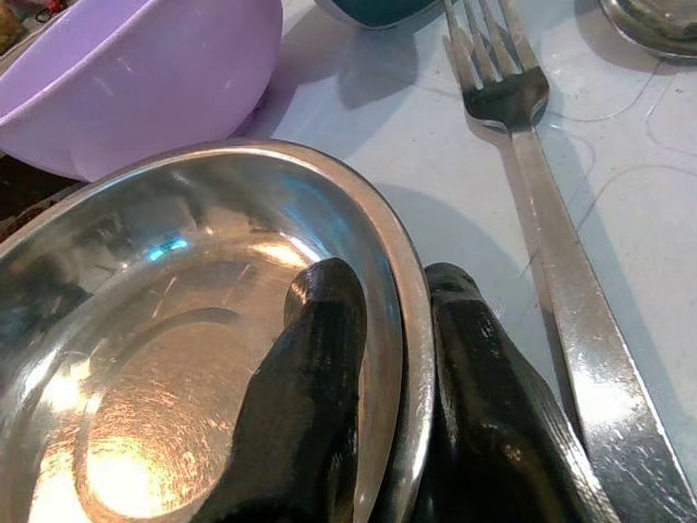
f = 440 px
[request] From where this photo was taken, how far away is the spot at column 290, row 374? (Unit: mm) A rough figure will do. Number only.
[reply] 64
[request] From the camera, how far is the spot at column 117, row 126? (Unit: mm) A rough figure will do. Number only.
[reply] 142
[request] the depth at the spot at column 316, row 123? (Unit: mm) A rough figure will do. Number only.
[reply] 178
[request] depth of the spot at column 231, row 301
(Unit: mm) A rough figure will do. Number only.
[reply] 142
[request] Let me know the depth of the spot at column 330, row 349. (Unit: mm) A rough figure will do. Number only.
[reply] 68
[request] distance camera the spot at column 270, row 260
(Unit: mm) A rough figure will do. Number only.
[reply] 145
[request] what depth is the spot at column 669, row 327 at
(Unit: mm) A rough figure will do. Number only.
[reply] 87
